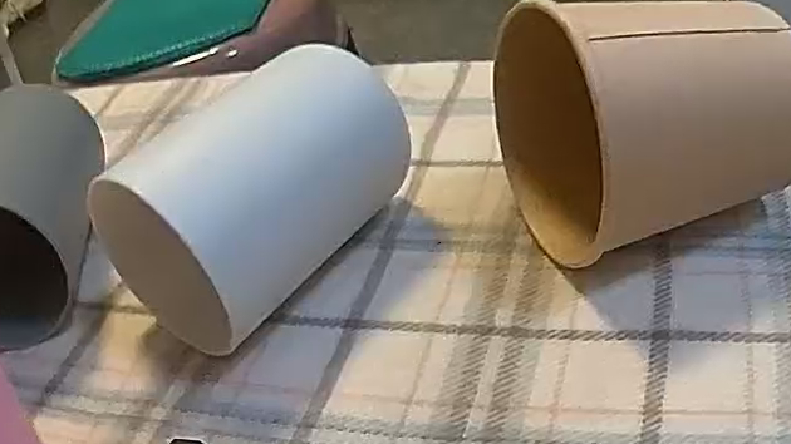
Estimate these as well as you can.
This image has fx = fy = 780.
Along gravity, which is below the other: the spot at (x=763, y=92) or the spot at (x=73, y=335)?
It's the spot at (x=73, y=335).
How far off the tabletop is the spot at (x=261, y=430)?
Its height is 0.0 centimetres.
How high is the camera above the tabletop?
The camera is at 17.9 centimetres.
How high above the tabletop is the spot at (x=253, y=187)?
It's 5.5 centimetres up.
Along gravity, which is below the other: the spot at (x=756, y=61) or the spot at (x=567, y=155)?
The spot at (x=567, y=155) is lower.
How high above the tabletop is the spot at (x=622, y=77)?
It's 7.5 centimetres up.
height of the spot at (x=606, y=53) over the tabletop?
Its height is 8.1 centimetres.
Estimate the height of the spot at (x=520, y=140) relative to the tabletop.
Its height is 2.3 centimetres.
